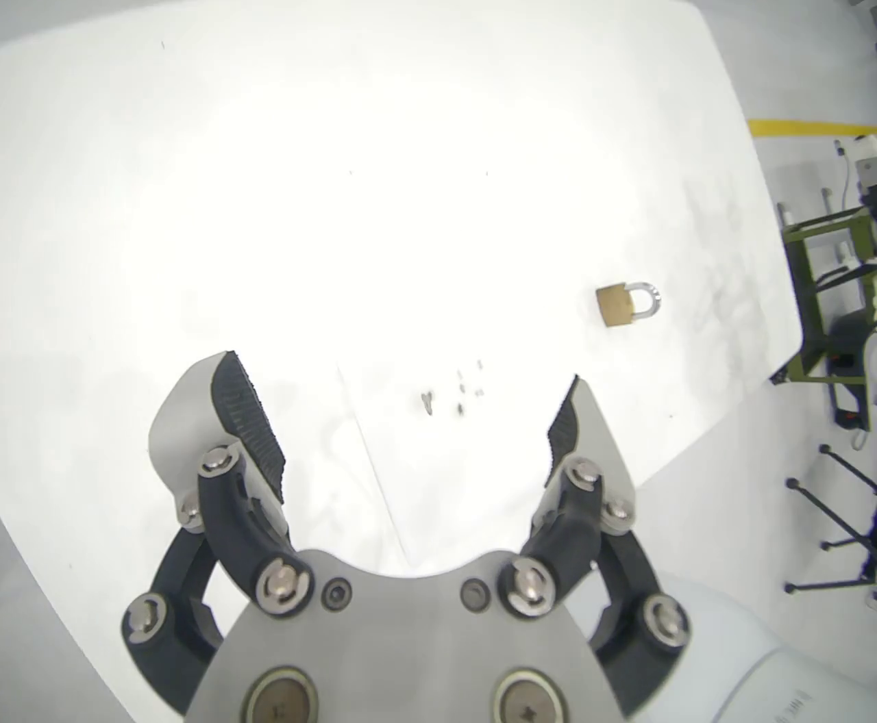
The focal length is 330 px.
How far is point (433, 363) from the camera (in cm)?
29.7
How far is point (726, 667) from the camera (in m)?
0.253
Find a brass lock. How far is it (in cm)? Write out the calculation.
Position in the image: (616, 302)
Edge pixels: (625, 283), (635, 321)
Apparent size = √((635 - 625)² + (321 - 283)²) = 39 px
Physical size ≈ 4.0 cm
Distance = focal length × physical size / apparent size = 330 × 4.0 / 39 = 33.8 cm
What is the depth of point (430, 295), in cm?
29.6
